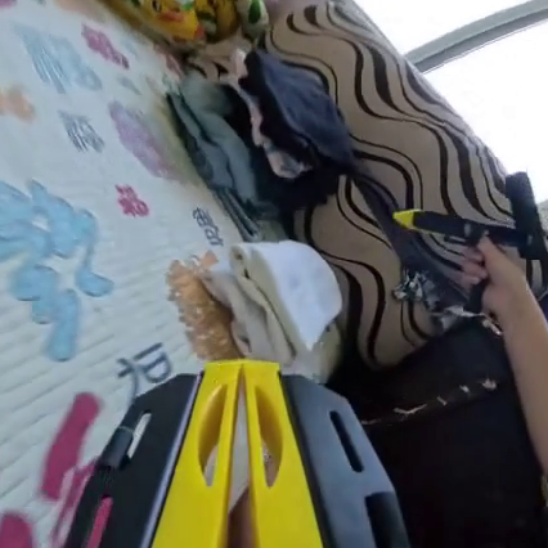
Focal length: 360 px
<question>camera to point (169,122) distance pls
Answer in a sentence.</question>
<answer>The distance from the camera to point (169,122) is 32.5 in.</answer>
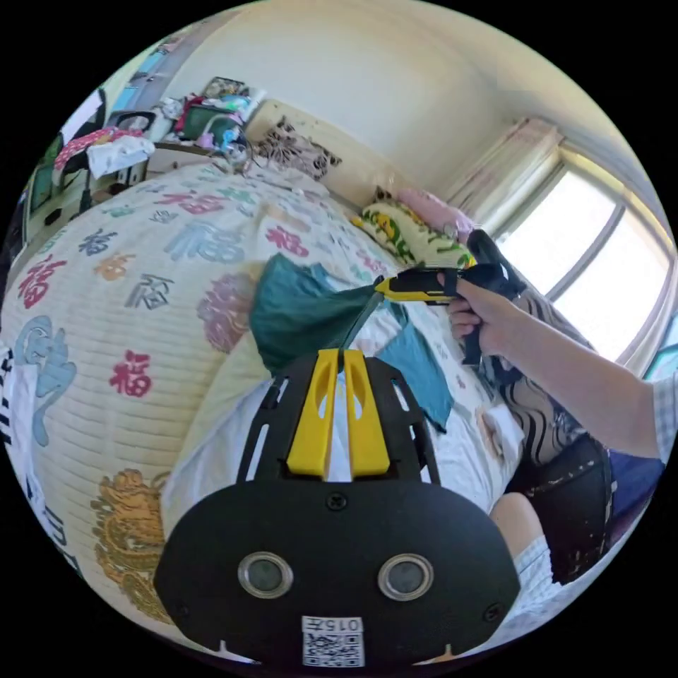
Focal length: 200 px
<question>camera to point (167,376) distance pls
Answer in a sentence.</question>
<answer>The distance from the camera to point (167,376) is 7.2 in.</answer>
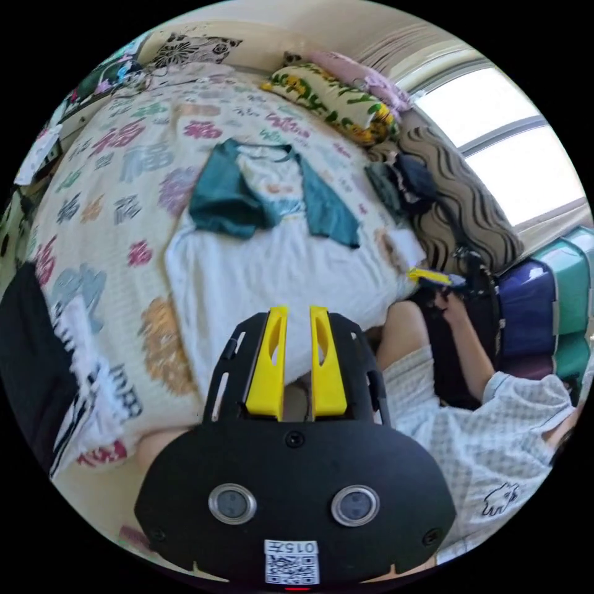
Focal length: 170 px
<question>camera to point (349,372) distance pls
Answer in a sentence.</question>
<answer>The distance from the camera to point (349,372) is 2.9 in.</answer>
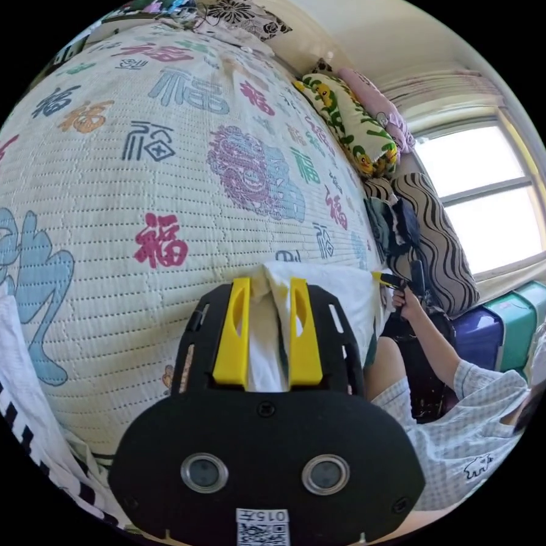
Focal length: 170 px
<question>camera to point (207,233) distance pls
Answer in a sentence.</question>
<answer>The distance from the camera to point (207,233) is 7.7 in.</answer>
